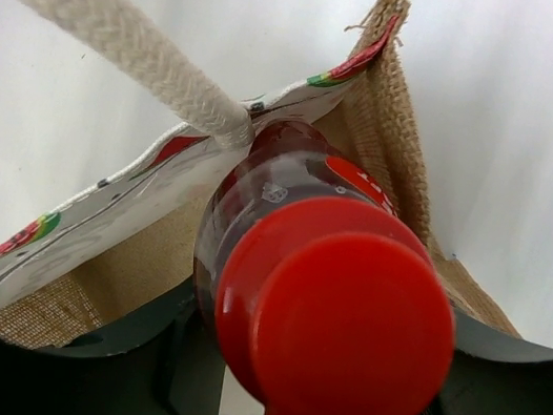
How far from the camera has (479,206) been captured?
0.245 metres

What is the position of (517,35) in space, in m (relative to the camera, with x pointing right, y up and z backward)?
(0.142, 0.102, -0.234)

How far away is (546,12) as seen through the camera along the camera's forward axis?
23.1 centimetres

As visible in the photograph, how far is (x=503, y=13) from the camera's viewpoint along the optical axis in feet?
0.766

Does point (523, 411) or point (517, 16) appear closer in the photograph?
point (523, 411)

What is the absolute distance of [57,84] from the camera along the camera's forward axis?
0.267 m

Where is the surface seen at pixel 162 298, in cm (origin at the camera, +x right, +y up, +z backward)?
(-2.8, -2.3, -10.2)

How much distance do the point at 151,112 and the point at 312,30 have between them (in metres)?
0.111

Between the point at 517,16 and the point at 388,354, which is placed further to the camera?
the point at 517,16

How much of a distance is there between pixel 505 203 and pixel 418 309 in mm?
220

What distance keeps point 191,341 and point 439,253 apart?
0.638ft

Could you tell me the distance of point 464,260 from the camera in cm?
25.0

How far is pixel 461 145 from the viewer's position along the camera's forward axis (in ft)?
0.798

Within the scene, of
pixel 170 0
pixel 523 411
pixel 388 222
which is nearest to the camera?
pixel 523 411

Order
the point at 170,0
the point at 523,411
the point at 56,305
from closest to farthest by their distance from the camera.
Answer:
the point at 523,411 → the point at 56,305 → the point at 170,0

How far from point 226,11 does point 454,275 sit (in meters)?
0.212

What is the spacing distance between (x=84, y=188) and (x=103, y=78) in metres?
0.071

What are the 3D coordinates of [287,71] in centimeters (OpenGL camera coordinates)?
(0.7, 8.2, -25.0)

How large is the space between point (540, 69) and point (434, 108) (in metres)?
0.065

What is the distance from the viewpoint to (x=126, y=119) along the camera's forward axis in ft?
0.865

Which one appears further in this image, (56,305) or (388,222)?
(56,305)

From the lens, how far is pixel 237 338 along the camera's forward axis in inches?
2.55

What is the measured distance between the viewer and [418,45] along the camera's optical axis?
241 mm
